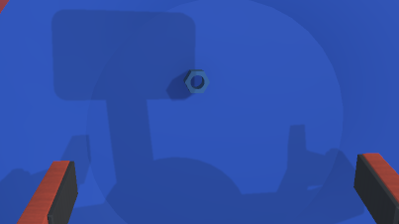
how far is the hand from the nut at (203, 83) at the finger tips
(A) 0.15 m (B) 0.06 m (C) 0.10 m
B
